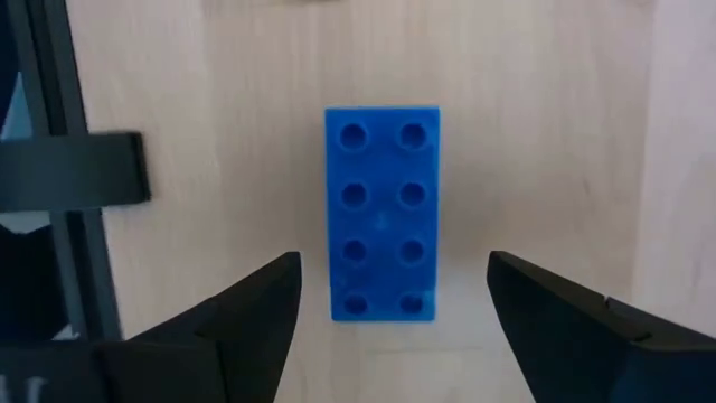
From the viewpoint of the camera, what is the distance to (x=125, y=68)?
125mm

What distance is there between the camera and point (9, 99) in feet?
0.42

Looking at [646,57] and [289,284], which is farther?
[646,57]

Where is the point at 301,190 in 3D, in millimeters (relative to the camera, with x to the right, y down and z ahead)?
(-21, -4, 128)

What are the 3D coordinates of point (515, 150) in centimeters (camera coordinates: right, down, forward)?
(5.3, -1.8, 12.3)

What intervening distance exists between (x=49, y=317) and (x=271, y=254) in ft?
0.31

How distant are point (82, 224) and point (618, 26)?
19.8cm

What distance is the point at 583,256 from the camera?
0.417ft

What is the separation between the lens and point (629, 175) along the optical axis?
122 mm

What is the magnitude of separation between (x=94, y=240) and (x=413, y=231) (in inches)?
4.68

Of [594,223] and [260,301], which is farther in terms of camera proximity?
[594,223]

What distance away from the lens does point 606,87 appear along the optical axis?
11.8 cm

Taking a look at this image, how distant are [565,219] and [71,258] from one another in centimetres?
18.3

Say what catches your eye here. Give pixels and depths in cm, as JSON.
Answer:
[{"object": "blue block", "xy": [382, 213], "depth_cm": 10.7}]

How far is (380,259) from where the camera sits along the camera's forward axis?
10.9 centimetres

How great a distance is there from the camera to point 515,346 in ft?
0.30

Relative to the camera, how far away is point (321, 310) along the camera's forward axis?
0.443 ft
